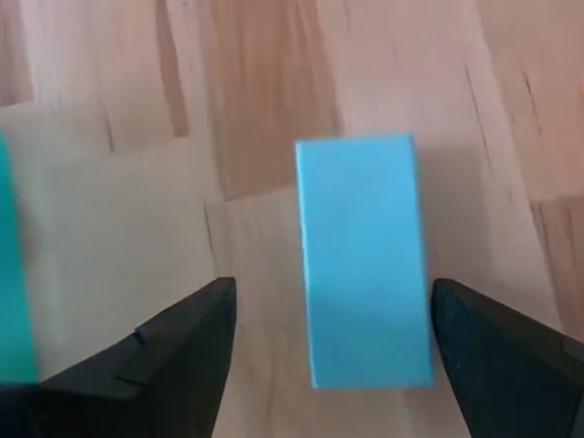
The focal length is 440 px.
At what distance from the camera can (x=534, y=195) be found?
4.57 inches

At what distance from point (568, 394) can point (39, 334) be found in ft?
0.432

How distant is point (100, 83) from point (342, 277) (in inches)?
3.71

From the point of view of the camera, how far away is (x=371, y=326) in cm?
10.3

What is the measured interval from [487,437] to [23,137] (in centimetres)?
14.7

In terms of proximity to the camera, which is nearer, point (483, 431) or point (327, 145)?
point (483, 431)

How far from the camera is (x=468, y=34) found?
4.83 inches

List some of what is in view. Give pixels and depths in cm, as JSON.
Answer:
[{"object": "teal bar", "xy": [365, 260], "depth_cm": 10.5}]

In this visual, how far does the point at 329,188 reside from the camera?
10.7 centimetres

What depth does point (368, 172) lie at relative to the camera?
0.106 meters

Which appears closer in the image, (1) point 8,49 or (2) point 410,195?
(2) point 410,195

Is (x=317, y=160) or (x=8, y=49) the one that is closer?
(x=317, y=160)

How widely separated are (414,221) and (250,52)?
0.070m

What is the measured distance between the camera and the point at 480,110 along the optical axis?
0.394 feet

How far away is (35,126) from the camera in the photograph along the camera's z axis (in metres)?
0.135

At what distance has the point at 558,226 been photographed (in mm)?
115

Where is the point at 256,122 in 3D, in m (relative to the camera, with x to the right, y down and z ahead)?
(-0.010, -0.028, 0.127)

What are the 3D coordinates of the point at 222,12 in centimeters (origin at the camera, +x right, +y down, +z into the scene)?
(-2.1, -6.2, 13.2)
